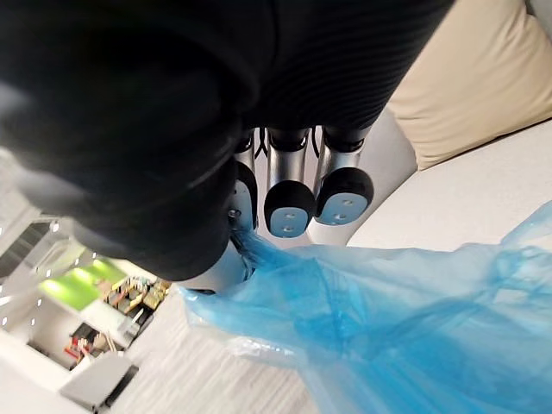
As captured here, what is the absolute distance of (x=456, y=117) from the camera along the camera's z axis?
0.552 m

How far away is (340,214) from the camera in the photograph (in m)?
0.122

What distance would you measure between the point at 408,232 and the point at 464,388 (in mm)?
441

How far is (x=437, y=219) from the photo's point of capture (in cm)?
48.8

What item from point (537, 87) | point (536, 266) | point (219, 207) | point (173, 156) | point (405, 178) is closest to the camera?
point (173, 156)

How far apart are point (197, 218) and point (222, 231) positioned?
0.016 meters

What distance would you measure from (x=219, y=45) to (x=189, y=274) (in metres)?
0.070

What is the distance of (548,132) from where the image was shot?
42.5 cm

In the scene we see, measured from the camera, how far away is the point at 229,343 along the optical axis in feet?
0.416

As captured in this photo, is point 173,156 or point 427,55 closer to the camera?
point 173,156

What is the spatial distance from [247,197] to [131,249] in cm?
4.9

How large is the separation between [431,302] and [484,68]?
540mm

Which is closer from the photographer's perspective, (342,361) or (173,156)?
(173,156)

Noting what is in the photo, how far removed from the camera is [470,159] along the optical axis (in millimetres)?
533

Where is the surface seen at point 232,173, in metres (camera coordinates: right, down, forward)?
(-0.010, -0.012, 0.075)

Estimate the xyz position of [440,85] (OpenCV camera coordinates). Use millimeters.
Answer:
(359, -275, 542)

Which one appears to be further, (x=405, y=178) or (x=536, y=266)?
(x=405, y=178)

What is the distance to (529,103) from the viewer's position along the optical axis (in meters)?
0.467

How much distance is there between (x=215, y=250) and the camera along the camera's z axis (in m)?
0.086

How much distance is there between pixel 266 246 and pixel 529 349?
167 millimetres

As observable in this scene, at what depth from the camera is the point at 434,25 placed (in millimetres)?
56

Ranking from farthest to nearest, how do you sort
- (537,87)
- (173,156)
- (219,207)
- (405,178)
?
1. (405,178)
2. (537,87)
3. (219,207)
4. (173,156)

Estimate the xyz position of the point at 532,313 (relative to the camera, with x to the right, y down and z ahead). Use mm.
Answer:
(179, 65, 173)
